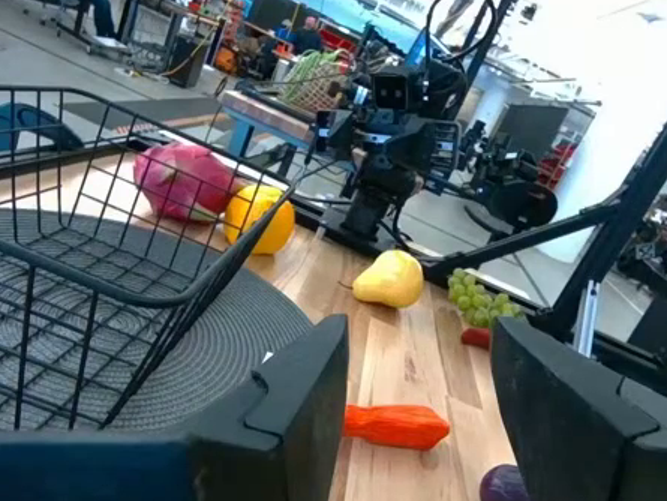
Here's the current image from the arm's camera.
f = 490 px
I'm curious how wide the yellow fruit located at (x=388, y=285) is.
74 millimeters
How far off is the yellow fruit located at (x=388, y=285) from the dragon fruit located at (x=186, y=182)?
264 millimeters
